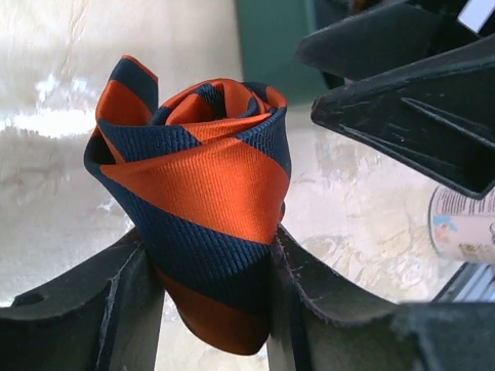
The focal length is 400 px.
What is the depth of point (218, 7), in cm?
33.3
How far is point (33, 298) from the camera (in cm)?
7.1
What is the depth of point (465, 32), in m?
0.211
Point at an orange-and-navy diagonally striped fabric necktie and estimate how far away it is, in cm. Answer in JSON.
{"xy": [196, 166], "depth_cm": 9.4}
